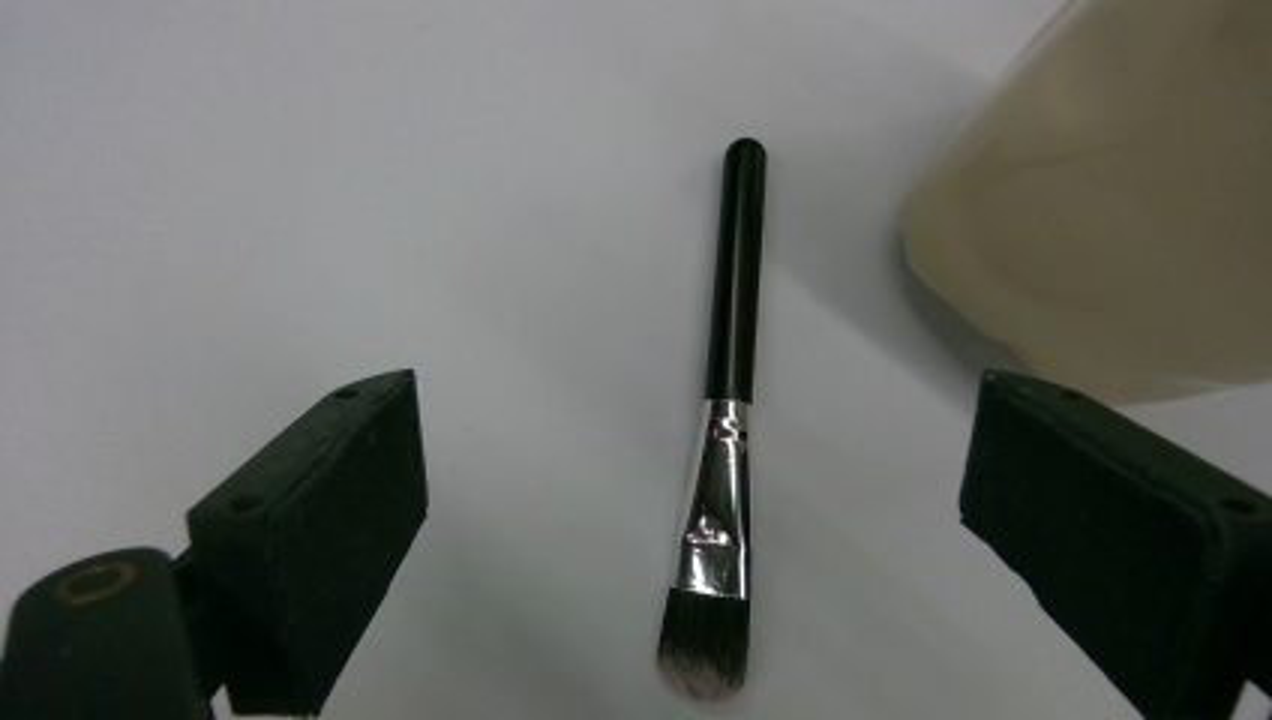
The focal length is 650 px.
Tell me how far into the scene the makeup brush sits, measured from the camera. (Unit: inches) Approx. 5.7 in
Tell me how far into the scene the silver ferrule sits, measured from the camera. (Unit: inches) Approx. 5.9 in
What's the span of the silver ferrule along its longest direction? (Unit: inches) Approx. 1.8 in
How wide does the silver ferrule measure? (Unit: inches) Approx. 0.6 in
